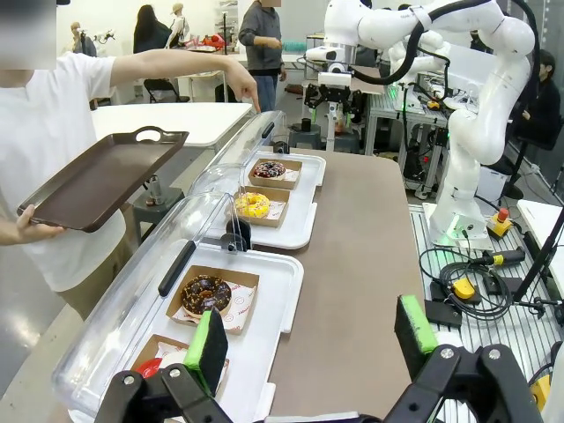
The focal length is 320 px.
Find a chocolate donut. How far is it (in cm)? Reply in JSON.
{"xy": [269, 169], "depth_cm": 94.1}
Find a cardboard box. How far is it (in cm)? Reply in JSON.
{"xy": [291, 165], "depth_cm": 99.8}
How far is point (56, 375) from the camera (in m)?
0.28
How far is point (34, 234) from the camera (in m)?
0.49
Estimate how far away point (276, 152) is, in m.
1.04
